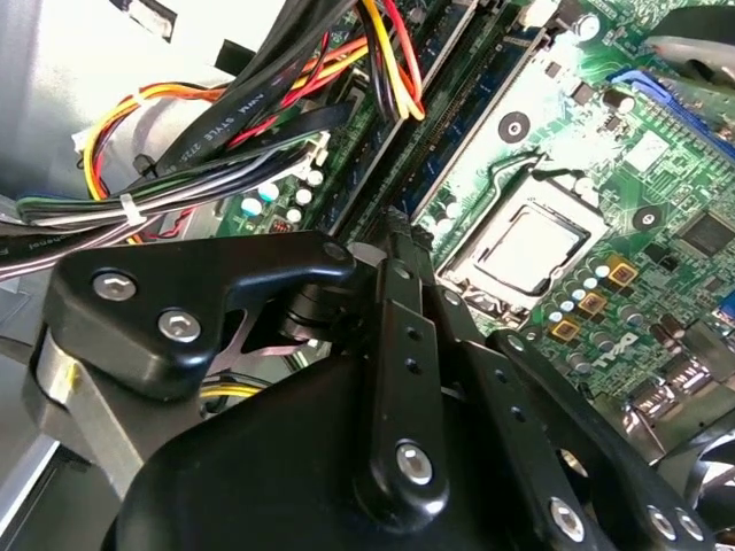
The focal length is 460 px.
Tell me if the spot at column 113, row 176 is beyond 26 centimetres from the camera. (yes/no) No.
How far is the spot at column 291, row 241 from where the picture was taken? A rough figure will do. Approximately 11 centimetres.
How far is the spot at column 263, row 224 from where the picture was taken? A rough figure will do. Approximately 19 centimetres.
Compared to the spot at column 388, row 258, how much farther from the lens is the spot at column 535, row 85? A rough figure will do. Approximately 4 centimetres.
Need the closer of the spot at column 306, row 64 and the spot at column 370, row 131 to the camera. The spot at column 306, row 64.
